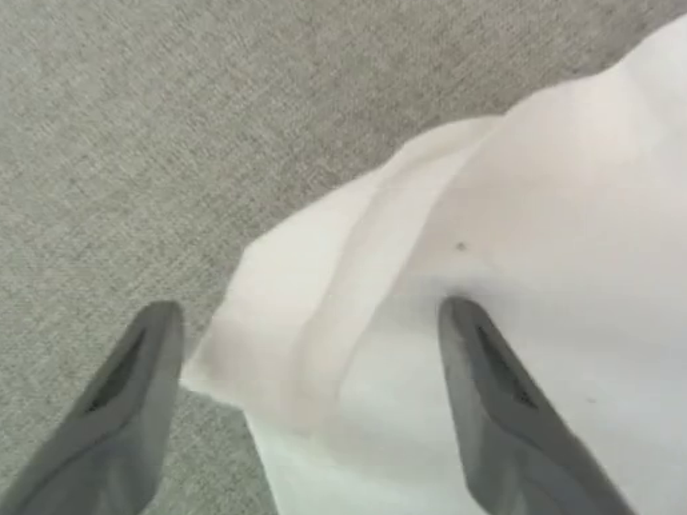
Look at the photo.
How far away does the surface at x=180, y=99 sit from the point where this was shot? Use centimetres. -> ~15.3 cm
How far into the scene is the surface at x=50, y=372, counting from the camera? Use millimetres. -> ~135 mm
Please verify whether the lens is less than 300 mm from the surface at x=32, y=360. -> yes
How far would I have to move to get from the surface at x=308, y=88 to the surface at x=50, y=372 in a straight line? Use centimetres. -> ~8.3 cm
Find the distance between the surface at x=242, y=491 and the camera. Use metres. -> ~0.122 m
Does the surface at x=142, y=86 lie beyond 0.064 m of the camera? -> yes
